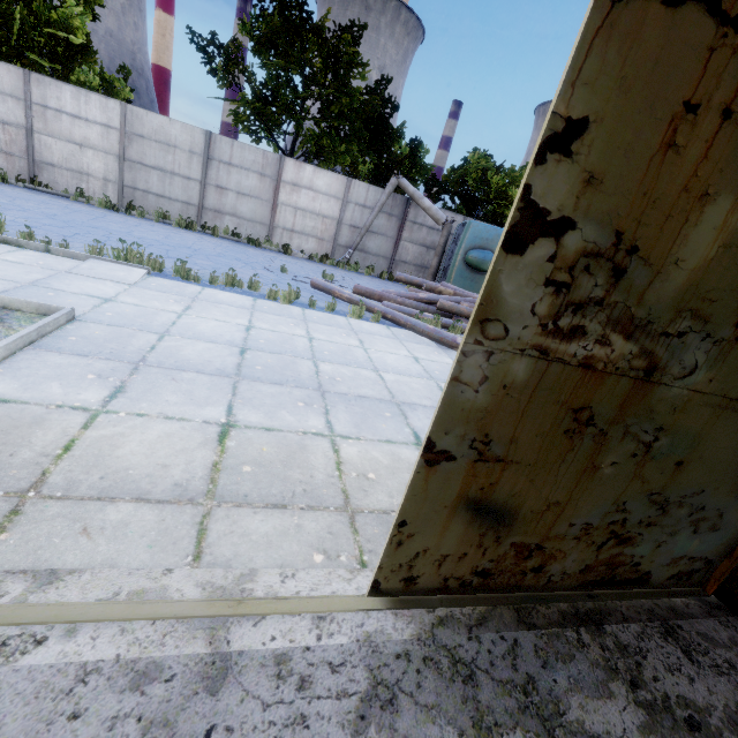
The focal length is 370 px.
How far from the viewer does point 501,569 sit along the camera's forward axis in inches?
87.4

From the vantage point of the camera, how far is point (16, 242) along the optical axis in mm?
6566

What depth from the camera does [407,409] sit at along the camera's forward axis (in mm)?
4738

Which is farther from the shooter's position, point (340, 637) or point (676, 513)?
point (676, 513)

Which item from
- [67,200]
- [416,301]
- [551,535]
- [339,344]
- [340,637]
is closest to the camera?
[340,637]

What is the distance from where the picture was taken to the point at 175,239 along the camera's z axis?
1188 centimetres

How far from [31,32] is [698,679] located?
74.5ft

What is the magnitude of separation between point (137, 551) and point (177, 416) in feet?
4.70

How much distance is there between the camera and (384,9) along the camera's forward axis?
239 feet

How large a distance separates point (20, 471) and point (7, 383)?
1.23m

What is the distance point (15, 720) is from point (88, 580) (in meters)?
0.59

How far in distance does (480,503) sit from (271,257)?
13569 mm

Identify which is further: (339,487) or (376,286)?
(376,286)

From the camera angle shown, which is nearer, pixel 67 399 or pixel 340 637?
pixel 340 637

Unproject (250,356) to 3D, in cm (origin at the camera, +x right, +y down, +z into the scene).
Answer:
(-158, -16, 494)

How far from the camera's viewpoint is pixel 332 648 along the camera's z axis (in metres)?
1.78

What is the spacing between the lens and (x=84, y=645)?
60.3 inches

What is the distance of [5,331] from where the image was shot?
3836 mm

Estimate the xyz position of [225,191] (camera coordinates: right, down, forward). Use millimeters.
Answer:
(-6012, -7413, 15453)

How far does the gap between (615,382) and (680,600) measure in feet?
7.20

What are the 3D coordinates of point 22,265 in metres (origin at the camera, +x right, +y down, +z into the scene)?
(-5.43, -1.62, 5.78)

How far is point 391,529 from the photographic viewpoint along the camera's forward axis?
1.88 m

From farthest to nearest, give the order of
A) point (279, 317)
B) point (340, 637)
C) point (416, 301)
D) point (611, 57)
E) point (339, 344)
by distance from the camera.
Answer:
point (416, 301) → point (279, 317) → point (339, 344) → point (340, 637) → point (611, 57)
